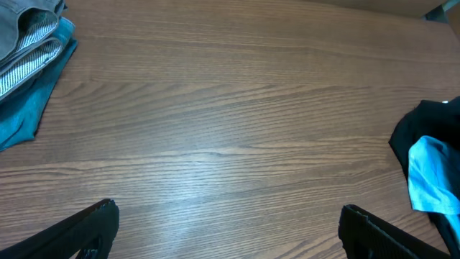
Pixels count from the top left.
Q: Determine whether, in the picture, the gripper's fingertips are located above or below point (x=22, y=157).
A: Below
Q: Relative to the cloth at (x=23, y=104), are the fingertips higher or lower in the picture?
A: Lower
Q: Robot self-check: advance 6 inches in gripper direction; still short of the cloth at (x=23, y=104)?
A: Yes
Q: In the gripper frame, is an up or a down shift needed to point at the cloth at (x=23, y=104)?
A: down
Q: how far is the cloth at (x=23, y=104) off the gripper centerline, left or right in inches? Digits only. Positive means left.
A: 10.2
